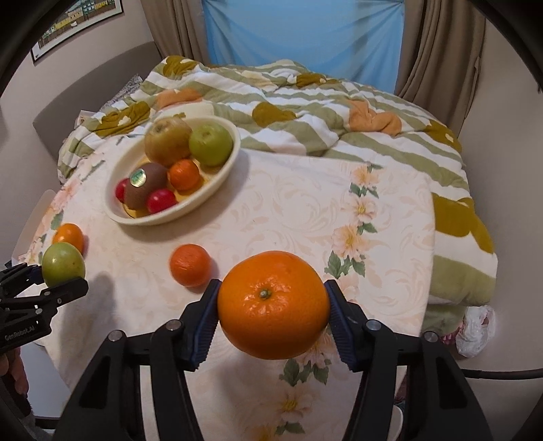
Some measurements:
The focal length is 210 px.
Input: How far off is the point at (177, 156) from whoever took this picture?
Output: Close to 9.4 inches.
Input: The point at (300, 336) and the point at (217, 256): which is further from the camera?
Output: The point at (217, 256) is farther.
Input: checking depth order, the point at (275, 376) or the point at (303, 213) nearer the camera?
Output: The point at (275, 376) is closer.
